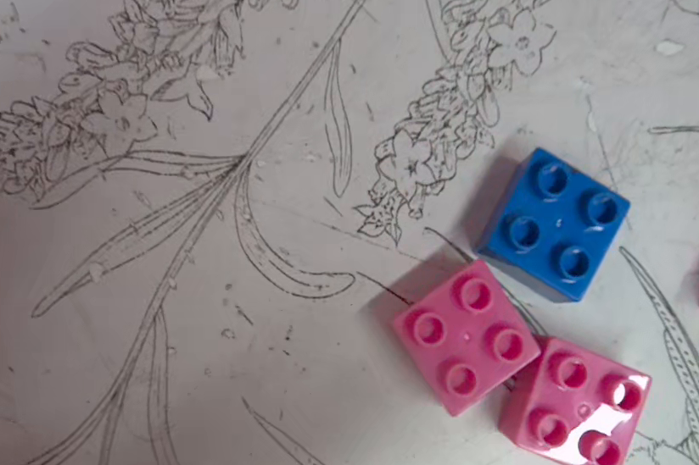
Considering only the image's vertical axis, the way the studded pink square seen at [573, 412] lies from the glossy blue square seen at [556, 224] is down.
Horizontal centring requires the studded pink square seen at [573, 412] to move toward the left.
